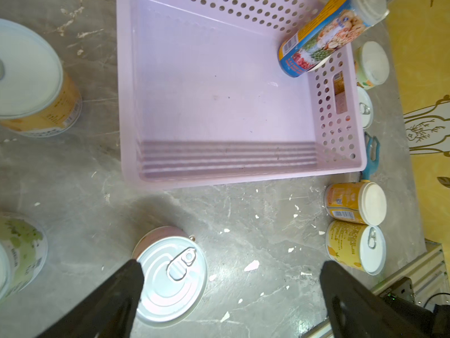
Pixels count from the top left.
depth at the basket at (220, 120)	11.3 in.
required jaw opening for the yellow can at (355, 202)	2.6 in.
